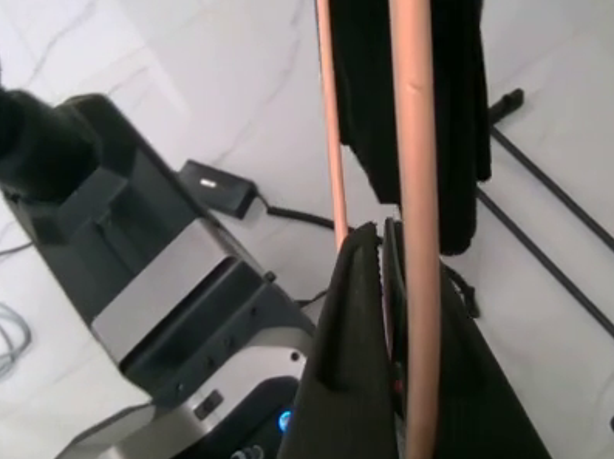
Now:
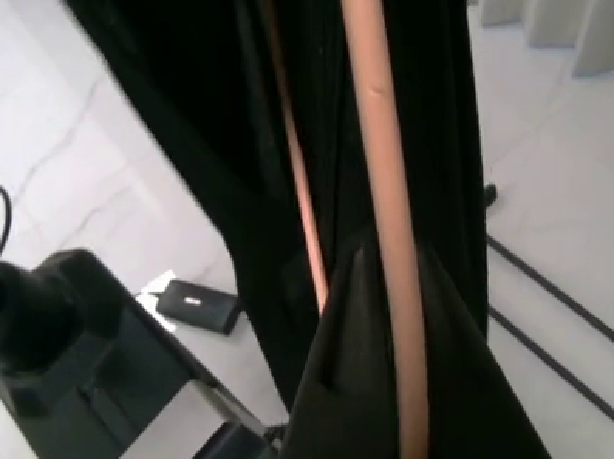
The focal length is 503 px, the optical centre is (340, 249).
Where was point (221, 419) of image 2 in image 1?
[224, 254]
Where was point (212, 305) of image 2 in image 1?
[227, 188]
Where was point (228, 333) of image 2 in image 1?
[241, 216]
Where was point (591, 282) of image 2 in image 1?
[606, 195]
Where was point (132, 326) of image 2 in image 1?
[144, 167]
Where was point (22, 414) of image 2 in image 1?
[43, 243]
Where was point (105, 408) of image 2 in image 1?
[118, 240]
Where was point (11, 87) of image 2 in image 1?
out of view
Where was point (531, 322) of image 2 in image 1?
[539, 229]
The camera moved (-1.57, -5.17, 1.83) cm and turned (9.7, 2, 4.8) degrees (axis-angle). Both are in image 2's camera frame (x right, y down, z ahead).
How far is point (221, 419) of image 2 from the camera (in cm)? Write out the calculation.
In image 1: (224, 254)
Lens distortion: small
Without the rotation = (224, 254) rotated by (-9.7, -2, -4.8) degrees = (208, 351)
Disparity in y = 351 − 419 = -68 px
Pixels from centre = 351 − 249 = 102 px
Depth = (focal length × move down − pixels from centre × move ahead) ÷ disparity = (503 × (-5.17) − 102 × 1.83) ÷ (-68) = (-2600.51 − 186.66) ÷ (-68) = -2787.17 ÷ (-68) = 41.0 cm
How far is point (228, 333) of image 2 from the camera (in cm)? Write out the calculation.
In image 1: (241, 216)
Lens distortion: small
Without the rotation = (241, 216) rotated by (-9.7, -2, -4.8) degrees = (223, 311)
Disparity in y = 311 − 333 = -22 px
Pixels from centre = 311 − 249 = 62 px
Depth = (focal length × move down − pixels from centre × move ahead) ÷ disparity = (503 × (-5.17) − 62 × 1.83) ÷ (-22) = (-2600.51 − 113.46) ÷ (-22) = -2713.97 ÷ (-22) = 123.4 cm
